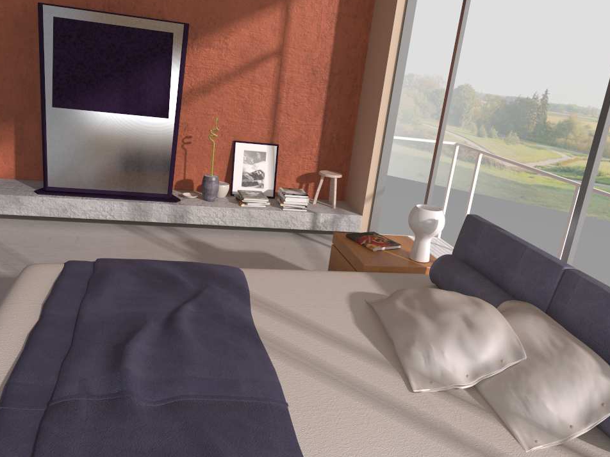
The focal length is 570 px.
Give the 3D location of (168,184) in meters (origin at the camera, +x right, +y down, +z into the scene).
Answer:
(-1.25, -0.41, 5.19)

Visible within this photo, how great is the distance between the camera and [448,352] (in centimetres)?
219

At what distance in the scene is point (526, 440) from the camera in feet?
6.12

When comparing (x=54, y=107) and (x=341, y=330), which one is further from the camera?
(x=54, y=107)

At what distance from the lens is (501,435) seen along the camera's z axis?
1886mm

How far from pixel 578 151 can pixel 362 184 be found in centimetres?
1699

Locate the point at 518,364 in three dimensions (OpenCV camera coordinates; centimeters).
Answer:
(79, 50, 211)

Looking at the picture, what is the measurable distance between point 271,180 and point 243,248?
1.02m

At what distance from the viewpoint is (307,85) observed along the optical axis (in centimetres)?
571

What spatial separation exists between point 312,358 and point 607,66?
20.5 m

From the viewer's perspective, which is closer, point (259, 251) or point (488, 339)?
point (488, 339)

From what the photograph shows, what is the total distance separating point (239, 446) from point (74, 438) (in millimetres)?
456

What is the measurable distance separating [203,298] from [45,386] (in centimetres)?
84

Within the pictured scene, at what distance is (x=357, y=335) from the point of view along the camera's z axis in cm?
246

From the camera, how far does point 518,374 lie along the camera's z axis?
2.07 m

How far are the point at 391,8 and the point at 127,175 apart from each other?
285cm

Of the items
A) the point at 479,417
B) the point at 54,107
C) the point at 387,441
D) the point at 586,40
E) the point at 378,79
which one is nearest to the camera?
the point at 387,441

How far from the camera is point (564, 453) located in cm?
183

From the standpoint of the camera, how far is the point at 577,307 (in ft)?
7.72

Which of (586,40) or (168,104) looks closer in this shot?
(168,104)

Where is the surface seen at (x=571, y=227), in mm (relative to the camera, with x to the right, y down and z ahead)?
(1407, -5, 3016)

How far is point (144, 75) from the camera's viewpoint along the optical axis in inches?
194

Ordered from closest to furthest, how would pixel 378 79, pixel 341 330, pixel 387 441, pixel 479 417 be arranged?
pixel 387 441 < pixel 479 417 < pixel 341 330 < pixel 378 79
